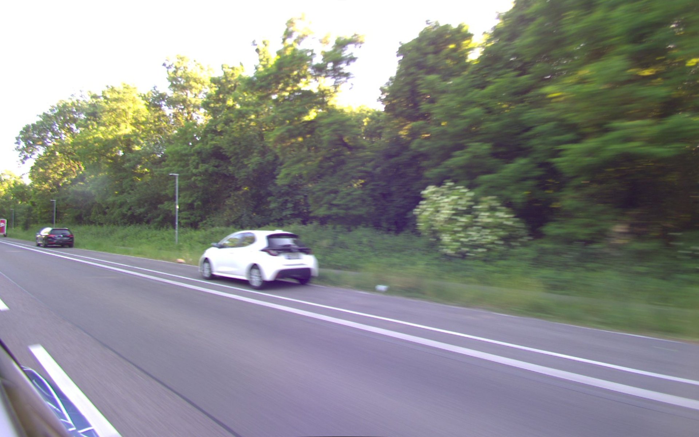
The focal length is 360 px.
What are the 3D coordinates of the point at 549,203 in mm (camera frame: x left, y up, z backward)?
(-8102, 526, -14358)

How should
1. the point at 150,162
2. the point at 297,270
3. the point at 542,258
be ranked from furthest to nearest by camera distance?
the point at 150,162 > the point at 542,258 > the point at 297,270

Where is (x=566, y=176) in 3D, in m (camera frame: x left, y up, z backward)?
(-6.97, 1.25, -11.41)

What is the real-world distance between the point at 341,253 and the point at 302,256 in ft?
21.6

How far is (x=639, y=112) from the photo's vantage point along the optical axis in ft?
28.0

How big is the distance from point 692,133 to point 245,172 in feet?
79.7

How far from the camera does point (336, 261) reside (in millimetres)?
15089

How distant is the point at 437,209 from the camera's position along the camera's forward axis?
13360 mm

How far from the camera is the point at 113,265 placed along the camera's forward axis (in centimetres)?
1470

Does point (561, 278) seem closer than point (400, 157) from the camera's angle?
Yes

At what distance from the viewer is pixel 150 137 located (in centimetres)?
3828

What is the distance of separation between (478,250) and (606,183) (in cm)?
585

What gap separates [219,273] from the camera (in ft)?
33.8

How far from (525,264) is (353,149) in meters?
11.9

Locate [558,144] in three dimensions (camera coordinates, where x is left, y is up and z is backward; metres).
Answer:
(-6.39, 2.11, -10.83)

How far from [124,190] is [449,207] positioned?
132ft

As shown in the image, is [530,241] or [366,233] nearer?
[530,241]

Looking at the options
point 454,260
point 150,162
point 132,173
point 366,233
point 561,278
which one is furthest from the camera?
point 132,173

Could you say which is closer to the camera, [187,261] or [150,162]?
[187,261]

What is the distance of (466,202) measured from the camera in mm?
12314

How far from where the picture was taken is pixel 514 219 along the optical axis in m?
11.5

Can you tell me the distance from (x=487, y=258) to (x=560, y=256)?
203 centimetres

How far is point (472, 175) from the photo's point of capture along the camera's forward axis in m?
13.4
